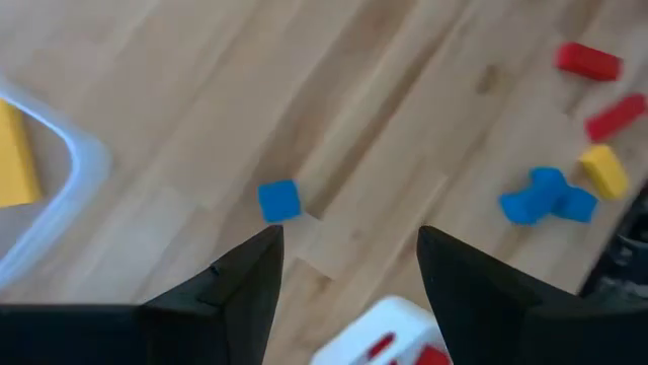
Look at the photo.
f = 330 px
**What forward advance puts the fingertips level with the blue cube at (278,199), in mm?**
165 mm.

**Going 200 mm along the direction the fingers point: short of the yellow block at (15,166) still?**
No.

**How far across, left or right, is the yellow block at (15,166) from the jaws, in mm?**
Left: 239 mm.

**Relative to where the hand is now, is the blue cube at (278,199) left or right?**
Left.

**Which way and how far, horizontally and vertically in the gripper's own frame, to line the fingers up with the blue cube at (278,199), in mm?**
Left: 51 mm, down: 52 mm.

